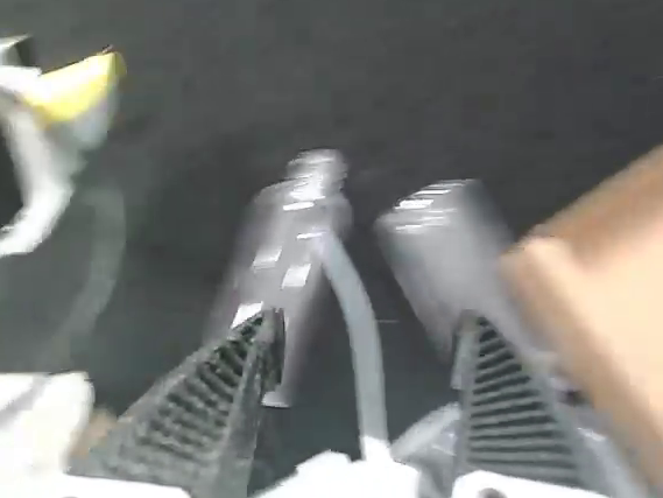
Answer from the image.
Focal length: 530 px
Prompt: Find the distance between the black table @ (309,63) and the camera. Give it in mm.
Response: 272

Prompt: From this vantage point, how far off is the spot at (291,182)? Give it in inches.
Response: 10.1

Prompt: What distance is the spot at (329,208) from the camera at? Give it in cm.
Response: 25.5

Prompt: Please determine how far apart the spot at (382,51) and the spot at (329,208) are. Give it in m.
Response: 0.086

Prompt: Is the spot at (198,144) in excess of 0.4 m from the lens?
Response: No.

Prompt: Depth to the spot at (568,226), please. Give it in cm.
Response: 24.5

